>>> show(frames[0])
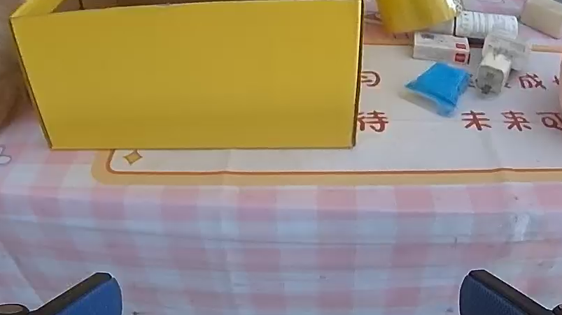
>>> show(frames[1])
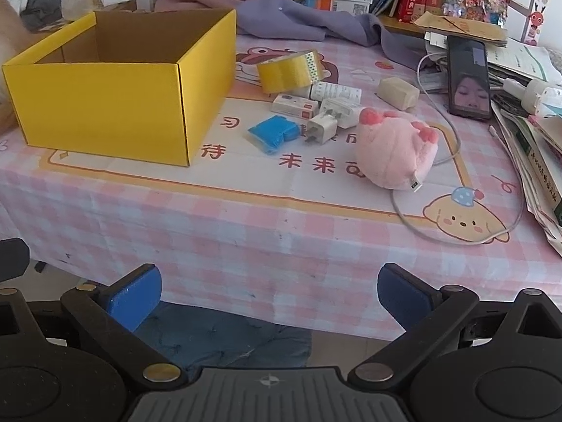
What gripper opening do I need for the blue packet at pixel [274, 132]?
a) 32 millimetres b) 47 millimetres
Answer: b
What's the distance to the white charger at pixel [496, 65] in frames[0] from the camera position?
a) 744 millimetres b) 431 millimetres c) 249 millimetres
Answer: b
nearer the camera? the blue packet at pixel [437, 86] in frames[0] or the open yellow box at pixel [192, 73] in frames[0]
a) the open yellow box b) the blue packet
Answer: a
